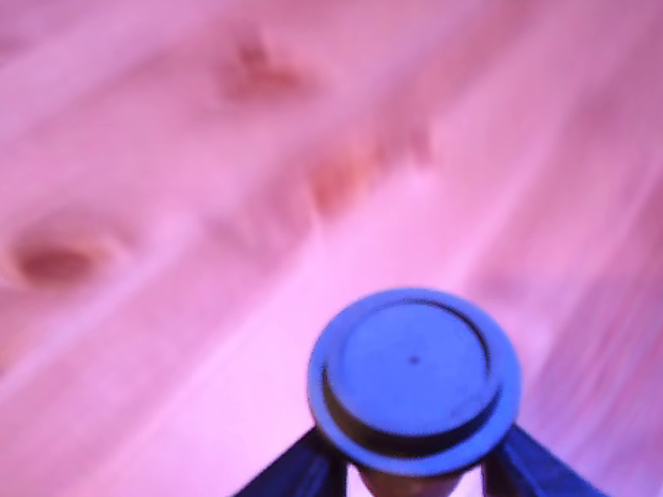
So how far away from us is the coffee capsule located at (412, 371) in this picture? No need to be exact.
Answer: Approximately 11 cm
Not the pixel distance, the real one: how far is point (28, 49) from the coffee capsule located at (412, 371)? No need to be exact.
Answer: Approximately 29 cm
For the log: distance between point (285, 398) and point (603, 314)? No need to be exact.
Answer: Approximately 11 cm
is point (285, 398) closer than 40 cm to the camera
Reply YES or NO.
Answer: YES
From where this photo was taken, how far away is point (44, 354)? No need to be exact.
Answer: Approximately 22 cm
